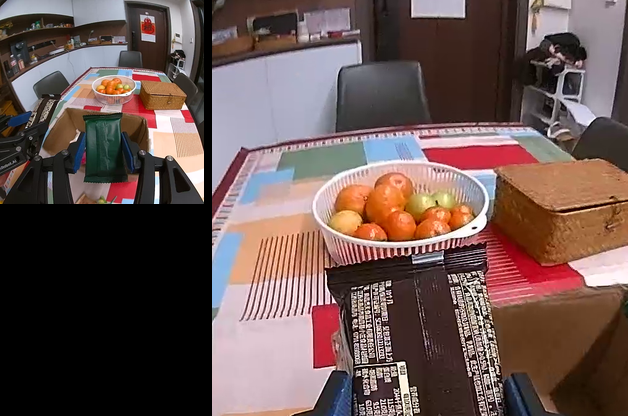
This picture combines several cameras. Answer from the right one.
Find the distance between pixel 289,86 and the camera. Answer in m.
1.74

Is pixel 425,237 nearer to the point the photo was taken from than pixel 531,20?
yes

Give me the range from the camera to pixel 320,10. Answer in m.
1.83

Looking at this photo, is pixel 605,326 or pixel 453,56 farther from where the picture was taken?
pixel 453,56

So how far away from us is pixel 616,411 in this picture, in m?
0.28

